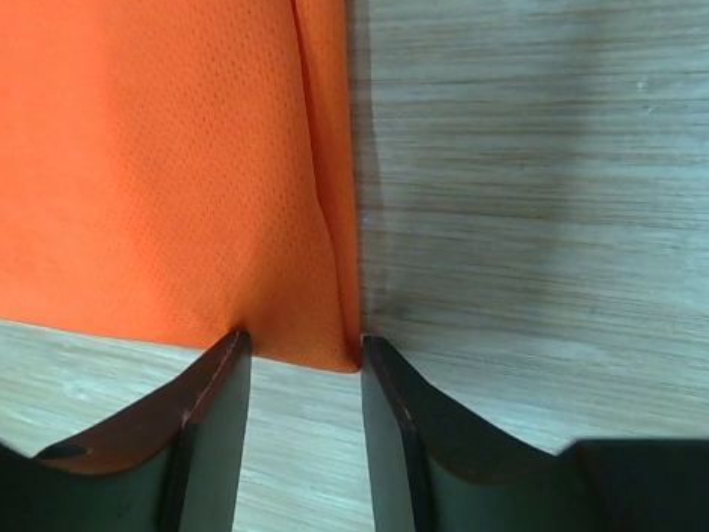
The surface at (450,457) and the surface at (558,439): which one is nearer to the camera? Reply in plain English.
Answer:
It looks like the surface at (450,457) is nearer.
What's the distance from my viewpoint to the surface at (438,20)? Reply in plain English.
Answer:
The depth is 112 mm.
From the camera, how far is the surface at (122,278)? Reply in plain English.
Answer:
The camera is 160 mm from the surface at (122,278).
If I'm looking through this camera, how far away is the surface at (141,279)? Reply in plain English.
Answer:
I'd estimate 157 mm.
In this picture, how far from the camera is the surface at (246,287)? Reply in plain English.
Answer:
I'd estimate 145 mm.
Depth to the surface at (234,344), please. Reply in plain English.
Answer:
About 130 mm.
